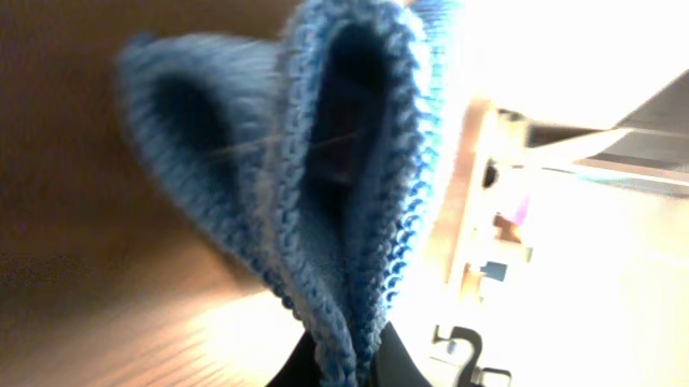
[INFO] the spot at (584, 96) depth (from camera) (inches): 36.9
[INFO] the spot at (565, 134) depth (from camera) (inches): 52.4
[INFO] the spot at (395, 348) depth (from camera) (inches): 2.6
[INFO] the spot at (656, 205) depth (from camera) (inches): 101.0
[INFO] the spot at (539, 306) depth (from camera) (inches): 115.2
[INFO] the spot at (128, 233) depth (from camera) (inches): 3.3
